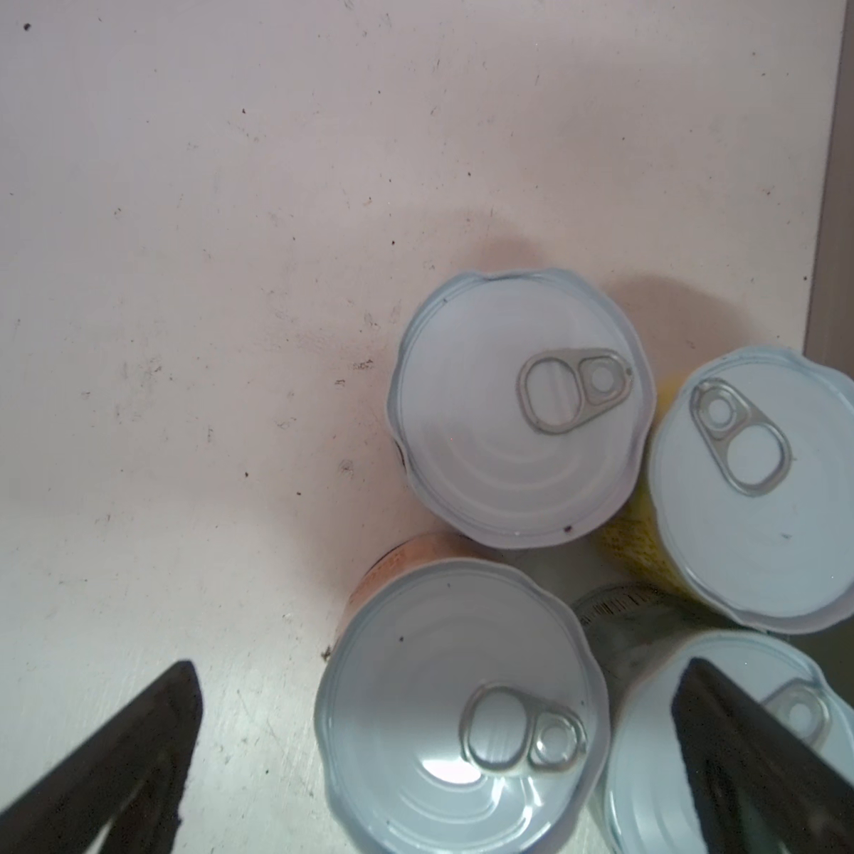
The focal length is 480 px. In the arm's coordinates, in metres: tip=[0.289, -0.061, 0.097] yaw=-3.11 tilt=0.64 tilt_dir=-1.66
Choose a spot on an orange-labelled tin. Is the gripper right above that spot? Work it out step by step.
Orange-labelled tin: at (462, 711)
Spot straight below the gripper: (419, 651)
Offset right in the image ≈ 0.012 m
Offset up in the image ≈ -0.014 m
Image right, in the arm's axes = (cos(yaw), sin(yaw)) = (cos(-3.11), sin(-3.11)) = (-1.000, -0.032)
Image up, in the arm's axes = (-sin(yaw), cos(yaw)) = (0.032, -1.000)
Move = offset right · image right + offset up · image up = 0.012 · (-1.000, -0.032) + (-0.014) · (0.032, -1.000) = (-0.012, 0.014) m
Goal = tip + move = (0.289, -0.061) + (-0.012, 0.014) = (0.277, -0.047) m
Distance to move = √((-0.012)² + 0.014²) = 0.018 m
Lined up (within 0.02 m)? 0.018 < 0.02, so yes
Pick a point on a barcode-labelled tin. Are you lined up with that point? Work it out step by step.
Barcode-labelled tin: at (654, 755)
Spot straight below the gripper: (419, 651)
Offset right in the image ≈ 0.062 m
Offset up in the image ≈ -0.026 m
Image right, in the arm's axes = (cos(yaw), sin(yaw)) = (cos(-3.11), sin(-3.11)) = (-1.000, -0.032)
Image up, in the arm's axes = (-sin(yaw), cos(yaw)) = (0.032, -1.000)
Move = offset right · image right + offset up · image up = 0.062 · (-1.000, -0.032) + (-0.026) · (0.032, -1.000) = (-0.063, 0.024) m
Goal = tip + move = (0.289, -0.061) + (-0.063, 0.024) = (0.226, -0.037) m
Distance to move = √((-0.063)² + 0.024²) = 0.067 m
Lined up (within 0.02 m)? 0.067 ≥ 0.02, so no
